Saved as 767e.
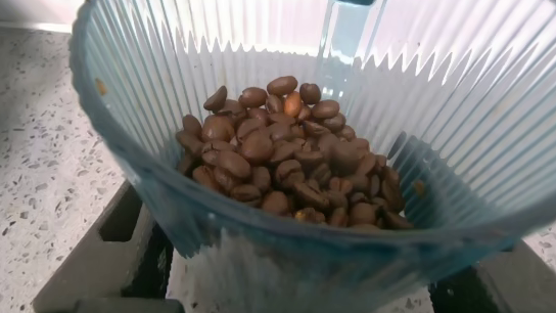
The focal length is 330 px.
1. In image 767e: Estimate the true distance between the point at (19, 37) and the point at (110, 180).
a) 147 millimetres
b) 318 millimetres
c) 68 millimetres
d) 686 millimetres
a
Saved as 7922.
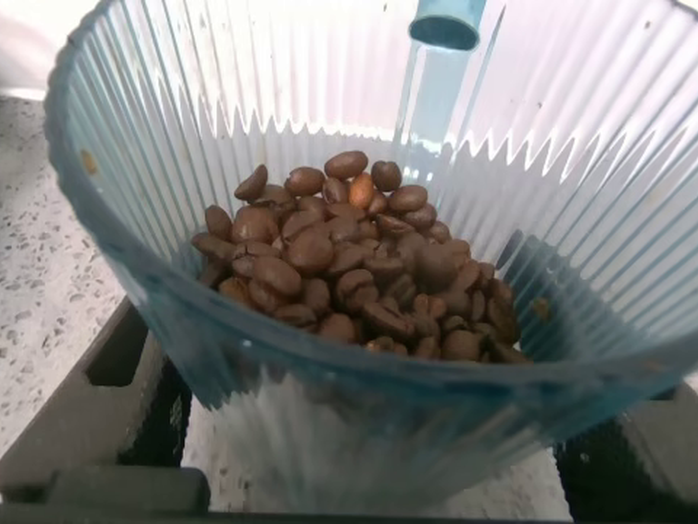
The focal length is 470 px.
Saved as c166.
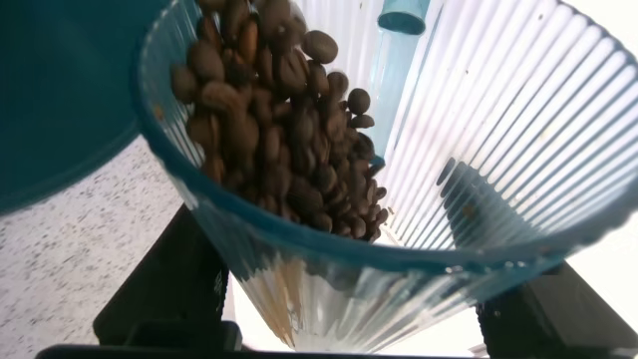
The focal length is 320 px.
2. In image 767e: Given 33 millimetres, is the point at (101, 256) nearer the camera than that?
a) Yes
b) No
b
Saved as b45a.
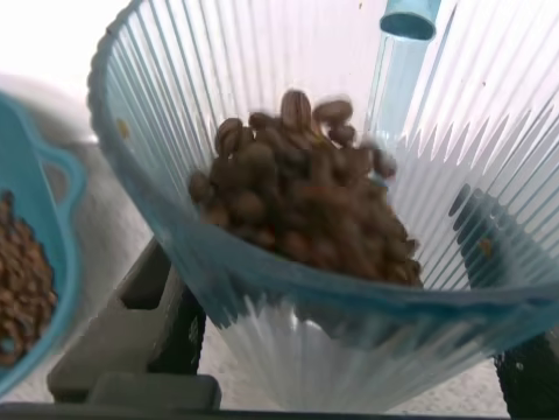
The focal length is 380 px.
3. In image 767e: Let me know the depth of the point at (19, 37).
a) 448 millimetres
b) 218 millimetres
b
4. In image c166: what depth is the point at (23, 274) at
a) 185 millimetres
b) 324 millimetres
a
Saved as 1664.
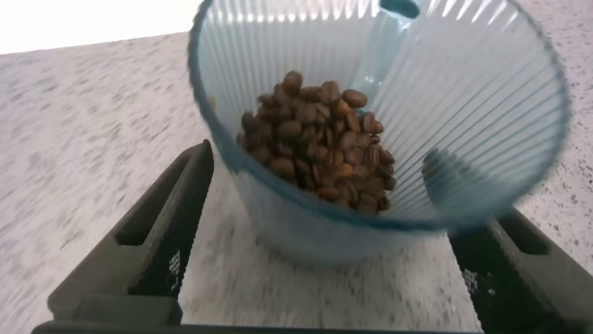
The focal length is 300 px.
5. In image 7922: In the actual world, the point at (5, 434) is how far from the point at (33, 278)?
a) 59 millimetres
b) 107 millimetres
a
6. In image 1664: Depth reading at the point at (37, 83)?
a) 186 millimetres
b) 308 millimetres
a
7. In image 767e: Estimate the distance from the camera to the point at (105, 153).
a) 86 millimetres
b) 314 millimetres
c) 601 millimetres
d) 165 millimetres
d
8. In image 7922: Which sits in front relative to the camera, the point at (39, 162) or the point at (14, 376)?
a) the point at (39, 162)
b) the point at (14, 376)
b
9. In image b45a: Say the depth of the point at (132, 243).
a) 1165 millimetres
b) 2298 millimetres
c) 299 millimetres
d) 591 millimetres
c
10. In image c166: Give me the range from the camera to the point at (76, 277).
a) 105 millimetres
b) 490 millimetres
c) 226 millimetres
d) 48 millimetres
c
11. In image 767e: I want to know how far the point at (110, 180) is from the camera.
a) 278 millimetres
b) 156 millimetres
b
